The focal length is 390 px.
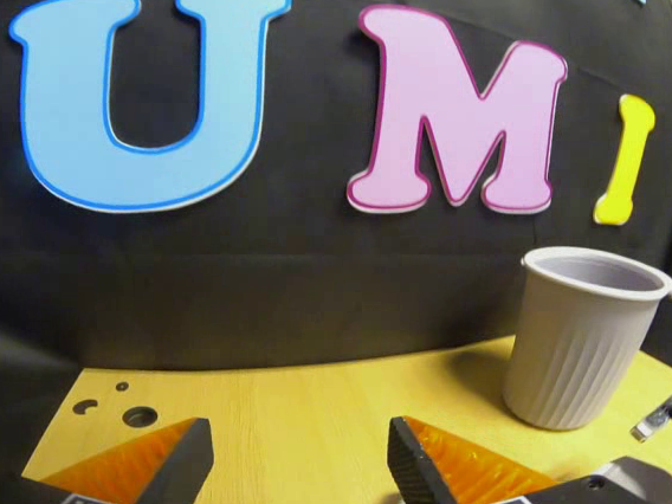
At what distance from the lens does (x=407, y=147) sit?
448 mm

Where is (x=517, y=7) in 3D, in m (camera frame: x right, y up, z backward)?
(0.296, 0.431, -0.424)

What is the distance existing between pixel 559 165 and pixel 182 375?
0.726 metres

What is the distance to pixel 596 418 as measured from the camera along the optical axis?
448mm

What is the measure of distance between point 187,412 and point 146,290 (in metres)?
0.205

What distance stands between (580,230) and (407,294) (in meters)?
0.390

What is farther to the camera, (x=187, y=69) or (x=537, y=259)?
(x=537, y=259)

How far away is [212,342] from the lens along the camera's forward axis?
0.507 meters

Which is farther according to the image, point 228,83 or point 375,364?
point 375,364

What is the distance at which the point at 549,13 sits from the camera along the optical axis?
0.444 m

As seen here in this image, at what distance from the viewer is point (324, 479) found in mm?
366

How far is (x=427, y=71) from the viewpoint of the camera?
41.5cm

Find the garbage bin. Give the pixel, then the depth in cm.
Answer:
[582,340], 40.2 cm

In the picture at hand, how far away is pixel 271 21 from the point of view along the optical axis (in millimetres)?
343

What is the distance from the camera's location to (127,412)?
432mm

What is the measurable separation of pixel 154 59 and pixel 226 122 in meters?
0.117

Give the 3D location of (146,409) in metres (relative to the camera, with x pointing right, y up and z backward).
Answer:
(-0.265, -0.257, -0.445)

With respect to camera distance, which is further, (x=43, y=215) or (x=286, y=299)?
(x=286, y=299)
